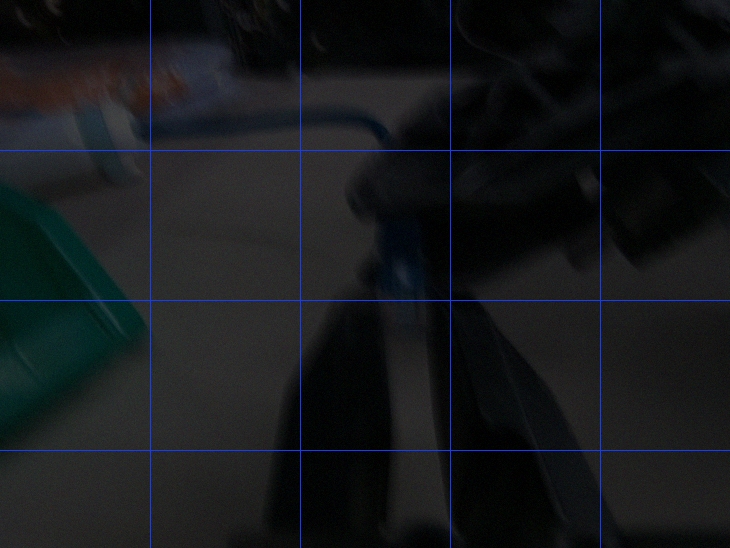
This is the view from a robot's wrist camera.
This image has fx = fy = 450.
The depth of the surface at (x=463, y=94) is 9.0 cm.
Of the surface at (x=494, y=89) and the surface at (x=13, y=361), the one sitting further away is the surface at (x=13, y=361).
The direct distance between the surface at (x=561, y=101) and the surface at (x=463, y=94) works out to 1.9 cm.
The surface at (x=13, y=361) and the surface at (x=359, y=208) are 15.8 cm apart.
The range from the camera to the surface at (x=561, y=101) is 8.6 cm.
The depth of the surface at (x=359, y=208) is 8.7 cm.
